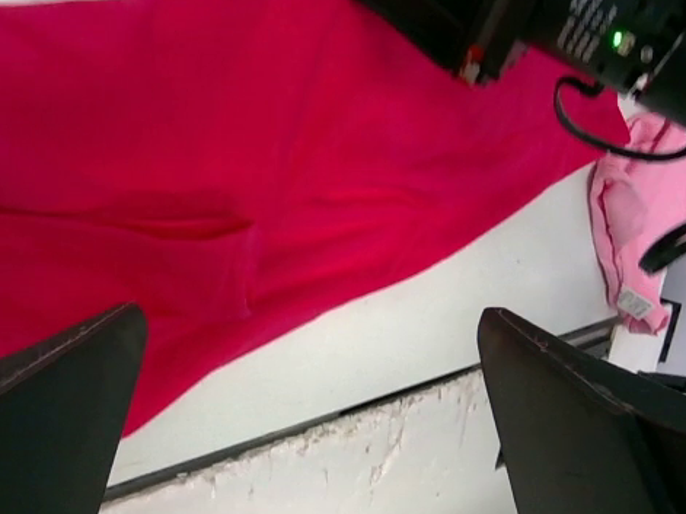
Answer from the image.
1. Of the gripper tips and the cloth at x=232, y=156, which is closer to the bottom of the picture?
The gripper tips are nearer the bottom of the picture than the cloth at x=232, y=156.
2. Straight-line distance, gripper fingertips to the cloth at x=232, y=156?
I estimate 15.8 centimetres.
